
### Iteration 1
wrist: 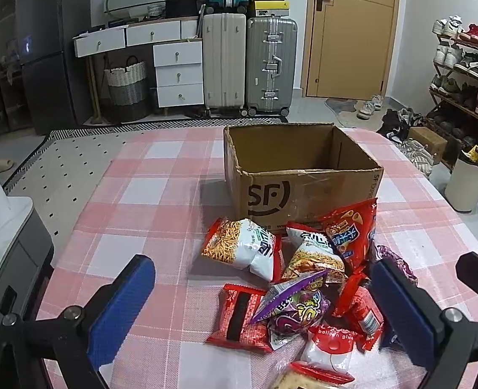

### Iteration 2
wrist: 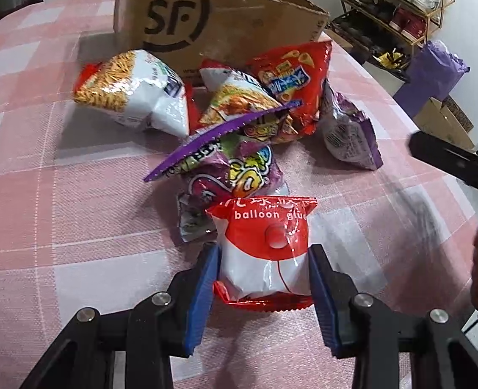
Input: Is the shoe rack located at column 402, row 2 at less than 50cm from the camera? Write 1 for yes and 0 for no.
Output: 0

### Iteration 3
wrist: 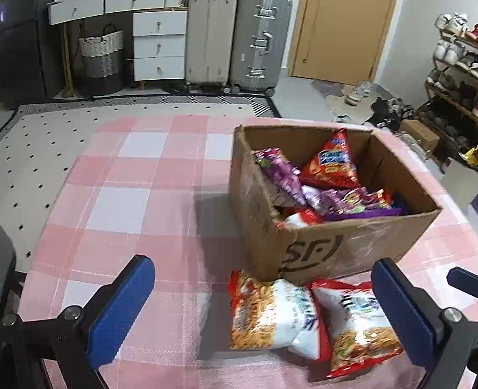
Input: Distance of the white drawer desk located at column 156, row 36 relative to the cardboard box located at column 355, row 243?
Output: 181cm

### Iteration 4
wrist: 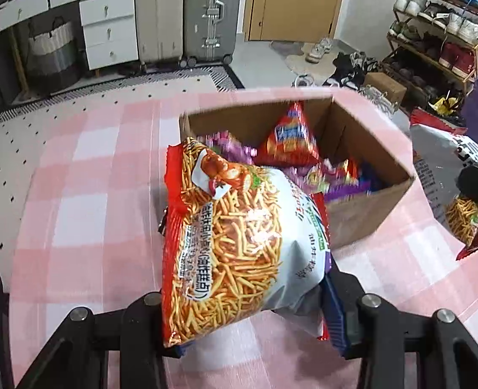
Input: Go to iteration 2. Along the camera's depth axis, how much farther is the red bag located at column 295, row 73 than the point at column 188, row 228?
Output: 5cm
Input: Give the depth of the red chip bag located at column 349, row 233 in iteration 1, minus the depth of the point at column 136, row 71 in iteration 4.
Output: -131cm
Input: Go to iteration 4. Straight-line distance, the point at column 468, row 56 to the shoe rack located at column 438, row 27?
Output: 27cm
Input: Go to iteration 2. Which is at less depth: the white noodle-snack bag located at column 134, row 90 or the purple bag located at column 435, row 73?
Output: the white noodle-snack bag
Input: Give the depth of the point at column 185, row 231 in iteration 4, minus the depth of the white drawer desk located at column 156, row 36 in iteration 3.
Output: -138cm
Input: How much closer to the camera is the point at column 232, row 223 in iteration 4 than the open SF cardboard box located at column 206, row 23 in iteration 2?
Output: 10cm
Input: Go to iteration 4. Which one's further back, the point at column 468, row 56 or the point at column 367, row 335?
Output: the point at column 468, row 56
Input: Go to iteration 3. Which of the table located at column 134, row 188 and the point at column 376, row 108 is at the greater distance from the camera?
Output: the point at column 376, row 108
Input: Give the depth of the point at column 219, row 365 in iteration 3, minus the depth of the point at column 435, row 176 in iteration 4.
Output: 6cm
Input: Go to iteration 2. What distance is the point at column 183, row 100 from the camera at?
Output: 18cm
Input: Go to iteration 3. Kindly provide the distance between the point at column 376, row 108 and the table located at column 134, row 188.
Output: 219cm
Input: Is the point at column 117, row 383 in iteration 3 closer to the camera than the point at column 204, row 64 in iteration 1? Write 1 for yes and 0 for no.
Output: 1
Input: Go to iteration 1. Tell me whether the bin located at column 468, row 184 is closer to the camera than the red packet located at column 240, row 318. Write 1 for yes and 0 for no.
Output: 0
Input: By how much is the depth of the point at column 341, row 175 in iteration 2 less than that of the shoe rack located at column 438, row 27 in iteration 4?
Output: 76cm
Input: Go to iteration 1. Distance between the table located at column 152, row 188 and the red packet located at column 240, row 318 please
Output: 31cm
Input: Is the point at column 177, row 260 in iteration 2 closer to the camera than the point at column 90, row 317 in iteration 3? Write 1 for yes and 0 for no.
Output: 0
